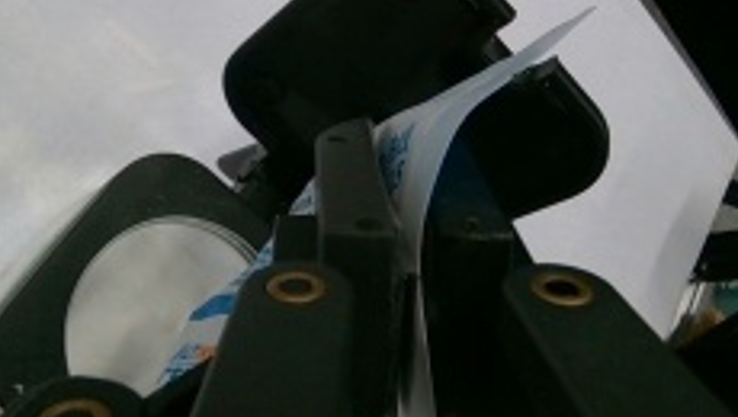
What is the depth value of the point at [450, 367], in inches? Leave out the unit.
3
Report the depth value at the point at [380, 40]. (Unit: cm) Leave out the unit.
15
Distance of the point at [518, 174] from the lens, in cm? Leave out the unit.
15
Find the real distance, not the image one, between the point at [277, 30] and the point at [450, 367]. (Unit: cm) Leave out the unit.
9
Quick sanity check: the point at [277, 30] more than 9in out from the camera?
no
